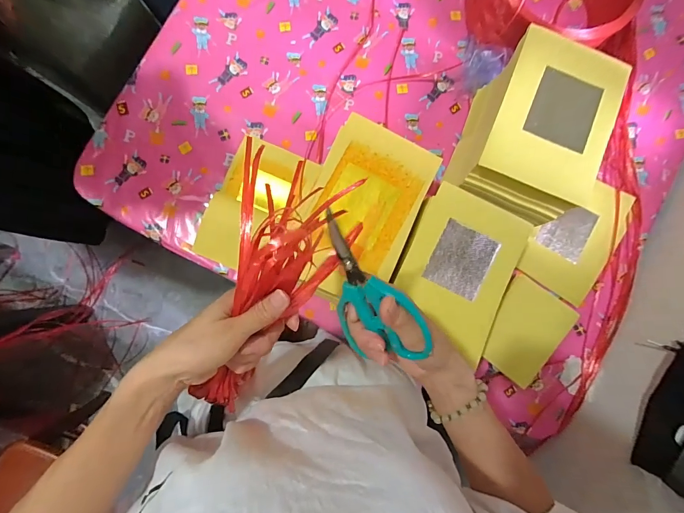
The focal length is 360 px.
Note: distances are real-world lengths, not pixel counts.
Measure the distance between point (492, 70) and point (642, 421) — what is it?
62.3cm

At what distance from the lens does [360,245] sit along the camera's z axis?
51.9 centimetres

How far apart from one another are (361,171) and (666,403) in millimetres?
537

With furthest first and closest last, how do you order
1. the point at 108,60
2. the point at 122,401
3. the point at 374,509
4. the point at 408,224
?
the point at 108,60 → the point at 408,224 → the point at 122,401 → the point at 374,509

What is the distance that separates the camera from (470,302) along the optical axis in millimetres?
551

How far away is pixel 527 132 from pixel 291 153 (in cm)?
38.2

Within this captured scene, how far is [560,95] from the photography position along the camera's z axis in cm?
49.7

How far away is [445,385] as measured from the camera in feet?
1.113

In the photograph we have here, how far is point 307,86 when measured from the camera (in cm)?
66.0

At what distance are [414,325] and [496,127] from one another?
0.346 metres

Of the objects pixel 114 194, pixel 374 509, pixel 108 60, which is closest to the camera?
pixel 374 509

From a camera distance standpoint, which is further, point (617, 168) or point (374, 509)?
point (617, 168)

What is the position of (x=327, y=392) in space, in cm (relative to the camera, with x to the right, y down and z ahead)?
(-1.5, 14.5, 38.1)

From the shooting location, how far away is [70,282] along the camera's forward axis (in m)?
1.300

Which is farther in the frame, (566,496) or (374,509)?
(566,496)

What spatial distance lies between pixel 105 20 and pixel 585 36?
0.936m

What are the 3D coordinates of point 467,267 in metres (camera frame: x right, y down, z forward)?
(0.195, 0.016, 0.551)

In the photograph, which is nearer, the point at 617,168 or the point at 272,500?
the point at 272,500

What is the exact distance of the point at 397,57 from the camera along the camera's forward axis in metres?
0.677

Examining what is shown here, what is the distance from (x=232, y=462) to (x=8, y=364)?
133.2 cm

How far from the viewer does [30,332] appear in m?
1.004

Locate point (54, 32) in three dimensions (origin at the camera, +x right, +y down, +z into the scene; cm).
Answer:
(-56.0, -43.6, 69.4)

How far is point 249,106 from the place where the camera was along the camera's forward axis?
0.652 meters
